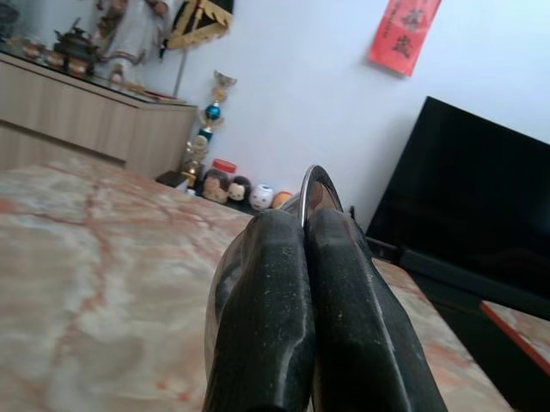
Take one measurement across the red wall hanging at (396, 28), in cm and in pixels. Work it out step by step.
Physical size ≈ 19.0 cm
Edge pixels: (381, 22), (425, 39)
Apparent size = √((425 - 381)² + (39 - 22)²) = 47 px
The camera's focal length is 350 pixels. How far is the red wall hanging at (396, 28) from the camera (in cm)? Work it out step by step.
Distance from the camera = focal length × physical size / apparent size = 350 × 19.0 / 47 = 141.5 cm
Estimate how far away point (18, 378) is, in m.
0.264
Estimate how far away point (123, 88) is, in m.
1.064
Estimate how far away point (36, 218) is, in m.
0.489
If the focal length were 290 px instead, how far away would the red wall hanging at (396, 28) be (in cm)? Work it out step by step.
Distance from the camera = focal length × physical size / apparent size = 290 × 19.0 / 47 = 117.2 cm
